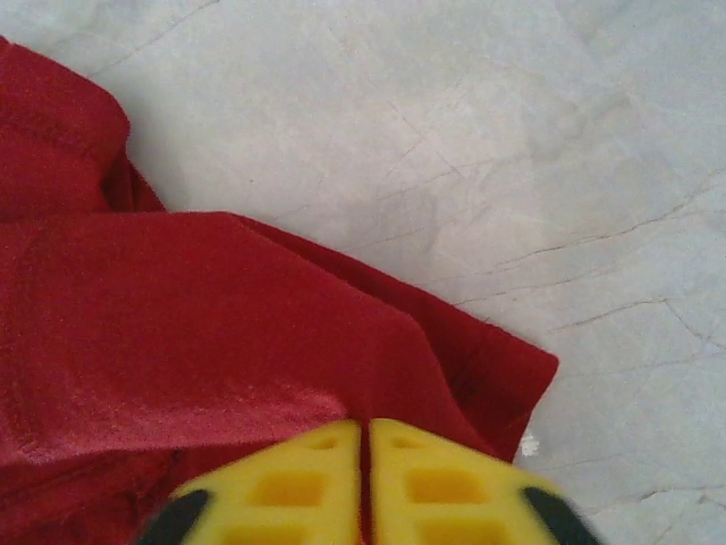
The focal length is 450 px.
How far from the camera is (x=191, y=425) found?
0.102 meters

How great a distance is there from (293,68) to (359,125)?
1.10 inches

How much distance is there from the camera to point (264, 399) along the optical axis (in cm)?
10.1

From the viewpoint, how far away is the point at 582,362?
0.148 m

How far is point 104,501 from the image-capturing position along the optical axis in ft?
0.500

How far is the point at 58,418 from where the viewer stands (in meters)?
0.101

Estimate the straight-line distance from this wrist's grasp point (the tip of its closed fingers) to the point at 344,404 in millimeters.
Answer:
10

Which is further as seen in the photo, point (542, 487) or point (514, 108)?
point (514, 108)

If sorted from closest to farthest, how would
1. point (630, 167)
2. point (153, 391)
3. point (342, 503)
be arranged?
point (342, 503) < point (153, 391) < point (630, 167)

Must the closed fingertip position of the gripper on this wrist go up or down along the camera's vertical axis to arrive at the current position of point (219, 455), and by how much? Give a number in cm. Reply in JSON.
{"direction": "down", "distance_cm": 2.6}

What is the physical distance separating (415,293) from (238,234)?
0.192 feet

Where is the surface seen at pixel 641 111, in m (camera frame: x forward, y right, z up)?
(0.137, 0.088, 0.050)

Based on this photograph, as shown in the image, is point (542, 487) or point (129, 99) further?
point (129, 99)

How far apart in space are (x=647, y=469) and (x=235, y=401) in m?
0.141

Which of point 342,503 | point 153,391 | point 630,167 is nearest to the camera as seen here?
point 342,503

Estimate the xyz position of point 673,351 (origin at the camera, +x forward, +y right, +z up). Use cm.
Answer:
(14.5, 10.4, -2.5)

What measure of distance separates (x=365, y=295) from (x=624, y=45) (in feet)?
0.366

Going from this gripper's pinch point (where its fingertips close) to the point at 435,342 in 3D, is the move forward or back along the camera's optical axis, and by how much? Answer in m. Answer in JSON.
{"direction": "forward", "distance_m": 0.051}

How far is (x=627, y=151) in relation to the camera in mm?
139

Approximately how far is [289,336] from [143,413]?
37 millimetres

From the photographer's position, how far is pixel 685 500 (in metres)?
0.150

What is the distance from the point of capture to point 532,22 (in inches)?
5.38

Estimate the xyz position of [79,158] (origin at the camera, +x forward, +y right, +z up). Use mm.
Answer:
(129, -81, 34)

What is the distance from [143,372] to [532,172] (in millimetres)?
125

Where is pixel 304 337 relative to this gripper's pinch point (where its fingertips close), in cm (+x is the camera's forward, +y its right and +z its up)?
(1.4, -1.4, 2.0)

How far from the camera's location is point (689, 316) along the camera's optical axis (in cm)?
14.3
